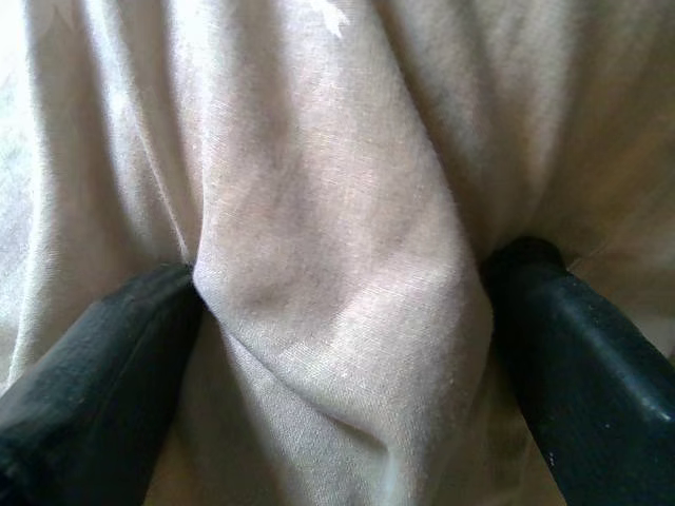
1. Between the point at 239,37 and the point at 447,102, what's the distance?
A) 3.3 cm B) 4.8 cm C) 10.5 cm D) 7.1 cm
A) 3.3 cm
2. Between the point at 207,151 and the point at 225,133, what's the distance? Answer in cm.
0.5 cm
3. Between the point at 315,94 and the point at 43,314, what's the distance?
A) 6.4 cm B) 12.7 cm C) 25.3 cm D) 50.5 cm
A) 6.4 cm
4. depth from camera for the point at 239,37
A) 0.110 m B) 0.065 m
B) 0.065 m
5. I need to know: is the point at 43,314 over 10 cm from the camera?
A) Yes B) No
B) No
